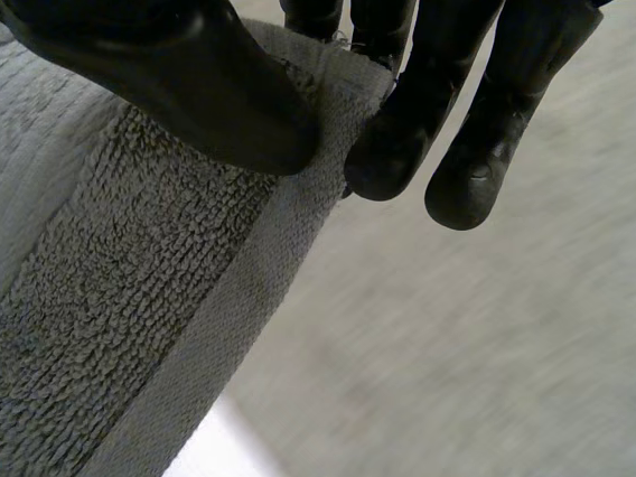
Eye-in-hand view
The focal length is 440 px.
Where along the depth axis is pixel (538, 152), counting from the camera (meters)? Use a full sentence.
From where the picture was taken, pixel (538, 152) is about 0.553 m away.
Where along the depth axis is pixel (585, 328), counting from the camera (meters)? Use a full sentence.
From where the picture was taken, pixel (585, 328) is about 0.524 m away.
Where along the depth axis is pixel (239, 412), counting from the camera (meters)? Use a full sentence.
From where the picture was taken, pixel (239, 412) is about 0.597 m away.
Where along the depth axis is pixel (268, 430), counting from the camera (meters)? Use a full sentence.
From where the picture was taken, pixel (268, 430) is about 0.587 m away.
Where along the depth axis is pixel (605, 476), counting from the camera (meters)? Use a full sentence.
From where the picture was taken, pixel (605, 476) is about 0.505 m away.
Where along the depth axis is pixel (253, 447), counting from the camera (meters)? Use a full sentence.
From where the picture was taken, pixel (253, 447) is about 0.588 m away.
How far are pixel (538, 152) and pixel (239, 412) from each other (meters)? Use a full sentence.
From pixel (538, 152) to pixel (239, 412) it is 0.518 m.
